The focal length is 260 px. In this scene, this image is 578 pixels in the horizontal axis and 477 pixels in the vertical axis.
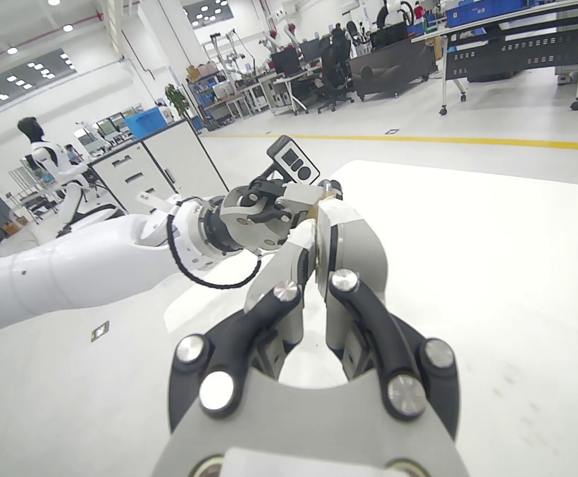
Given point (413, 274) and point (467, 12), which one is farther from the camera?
point (467, 12)

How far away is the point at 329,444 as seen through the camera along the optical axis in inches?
2.09

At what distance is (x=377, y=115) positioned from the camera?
9.877 ft

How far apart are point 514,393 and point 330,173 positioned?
86.06 inches

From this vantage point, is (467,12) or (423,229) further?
(467,12)

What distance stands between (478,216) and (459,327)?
0.202 metres

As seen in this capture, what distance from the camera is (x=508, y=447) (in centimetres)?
19.3

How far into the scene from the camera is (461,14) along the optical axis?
1.707 m

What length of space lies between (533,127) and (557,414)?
2248mm

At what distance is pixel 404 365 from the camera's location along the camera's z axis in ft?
0.207

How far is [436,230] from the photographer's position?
0.398m

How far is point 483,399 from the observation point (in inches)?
8.86

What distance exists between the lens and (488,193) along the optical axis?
40.9 centimetres

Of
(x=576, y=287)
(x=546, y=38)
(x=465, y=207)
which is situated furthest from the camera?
(x=546, y=38)

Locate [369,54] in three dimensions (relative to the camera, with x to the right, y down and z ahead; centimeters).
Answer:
(111.0, -251.7, 318.6)

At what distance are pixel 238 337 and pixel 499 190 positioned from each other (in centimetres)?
50.8

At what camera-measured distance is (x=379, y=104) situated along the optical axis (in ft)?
10.928

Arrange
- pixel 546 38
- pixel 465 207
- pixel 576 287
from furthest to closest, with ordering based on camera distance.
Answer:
1. pixel 546 38
2. pixel 465 207
3. pixel 576 287

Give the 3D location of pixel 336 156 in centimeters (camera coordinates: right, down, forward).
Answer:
(49.4, -83.6, 249.7)

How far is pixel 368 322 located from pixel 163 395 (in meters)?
1.615

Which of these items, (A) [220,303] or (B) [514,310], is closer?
(B) [514,310]

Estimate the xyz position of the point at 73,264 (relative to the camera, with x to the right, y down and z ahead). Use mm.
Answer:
(-240, 29, 286)

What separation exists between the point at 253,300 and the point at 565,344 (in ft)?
1.048
